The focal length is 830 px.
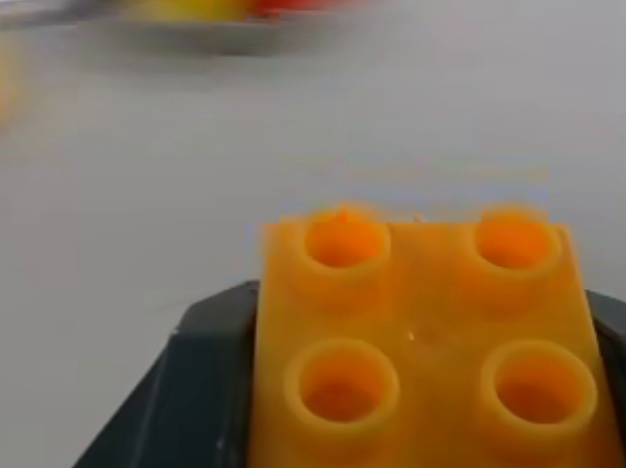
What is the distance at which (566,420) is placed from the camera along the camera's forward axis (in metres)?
0.066

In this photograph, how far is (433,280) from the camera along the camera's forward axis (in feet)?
0.265

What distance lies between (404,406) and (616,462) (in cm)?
1.8

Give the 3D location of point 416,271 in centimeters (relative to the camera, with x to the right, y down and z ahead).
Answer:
(1.0, 0.4, 8.2)

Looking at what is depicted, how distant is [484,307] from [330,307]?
0.048ft

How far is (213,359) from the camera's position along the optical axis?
7.4cm

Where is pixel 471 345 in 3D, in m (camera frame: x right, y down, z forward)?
(0.015, 0.010, 0.076)

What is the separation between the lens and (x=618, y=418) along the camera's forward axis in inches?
2.80

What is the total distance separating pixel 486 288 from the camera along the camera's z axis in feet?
0.257

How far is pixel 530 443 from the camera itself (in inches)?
2.58

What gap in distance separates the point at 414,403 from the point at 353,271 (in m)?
0.014

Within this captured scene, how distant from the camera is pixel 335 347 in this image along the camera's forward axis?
71 millimetres

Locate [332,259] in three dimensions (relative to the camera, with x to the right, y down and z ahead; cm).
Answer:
(0.2, 0.3, 8.4)

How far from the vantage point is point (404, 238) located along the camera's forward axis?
3.32 inches

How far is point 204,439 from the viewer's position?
0.065 metres

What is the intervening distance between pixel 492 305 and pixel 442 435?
0.049 feet
